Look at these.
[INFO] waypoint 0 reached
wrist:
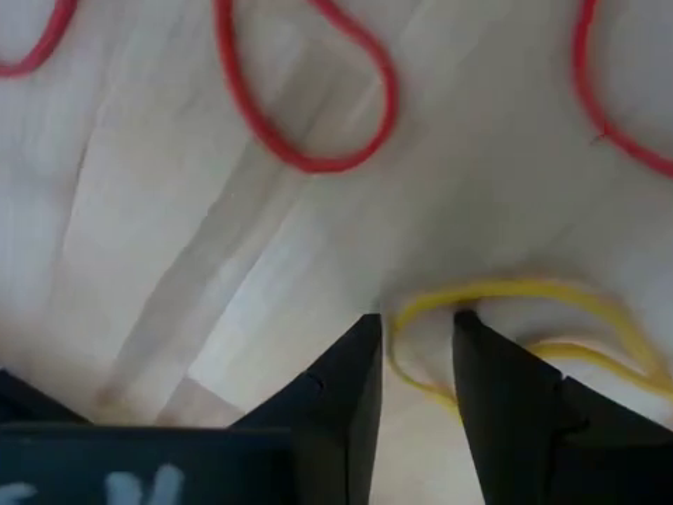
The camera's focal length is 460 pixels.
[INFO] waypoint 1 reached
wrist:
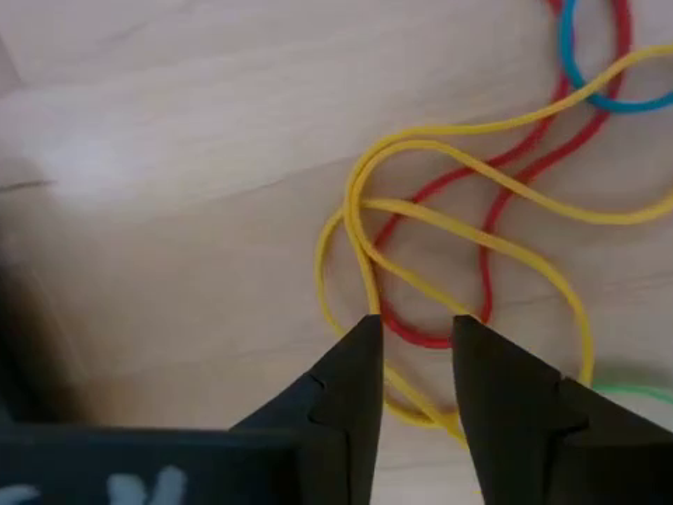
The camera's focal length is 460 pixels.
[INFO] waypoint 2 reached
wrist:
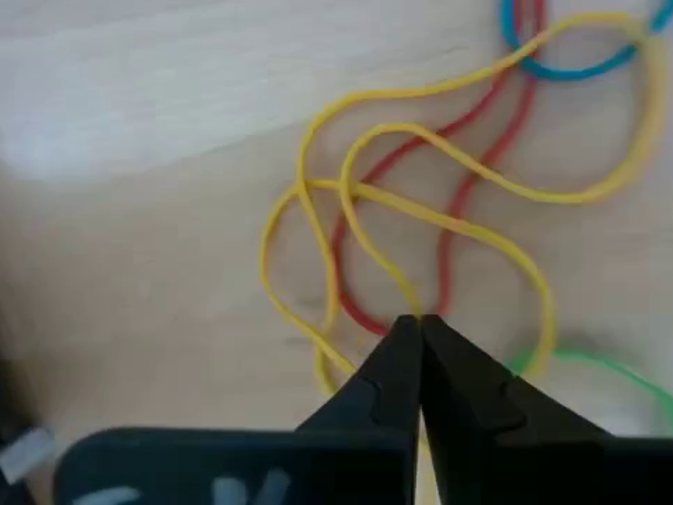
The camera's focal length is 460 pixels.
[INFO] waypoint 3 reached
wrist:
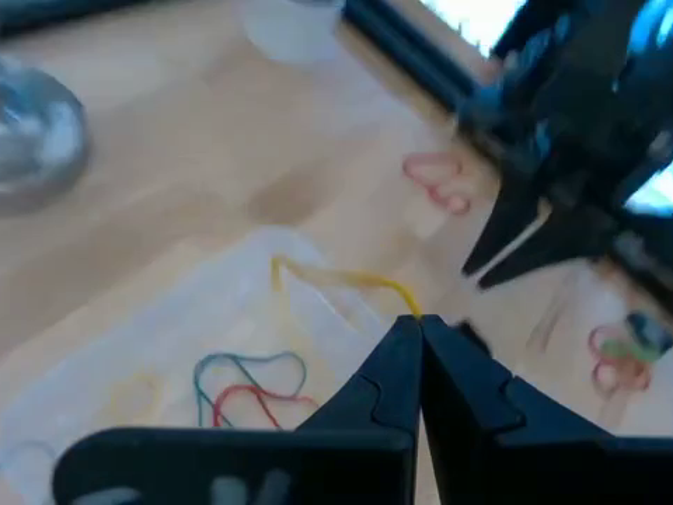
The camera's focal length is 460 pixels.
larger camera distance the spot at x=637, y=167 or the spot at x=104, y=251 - the spot at x=104, y=251
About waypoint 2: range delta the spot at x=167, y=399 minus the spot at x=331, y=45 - 4.2 cm
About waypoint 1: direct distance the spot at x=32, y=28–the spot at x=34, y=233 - 6.0 cm
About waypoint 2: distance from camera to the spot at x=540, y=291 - 11.2 cm
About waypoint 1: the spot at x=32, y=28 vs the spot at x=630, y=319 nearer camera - the spot at x=630, y=319
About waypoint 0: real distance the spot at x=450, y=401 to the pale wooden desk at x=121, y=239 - 8.9 cm
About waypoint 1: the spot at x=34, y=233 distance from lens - 14.9 cm
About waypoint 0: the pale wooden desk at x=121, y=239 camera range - 11.4 cm
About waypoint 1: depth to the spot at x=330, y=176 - 11.5 cm
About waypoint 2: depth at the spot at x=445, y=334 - 9.1 cm
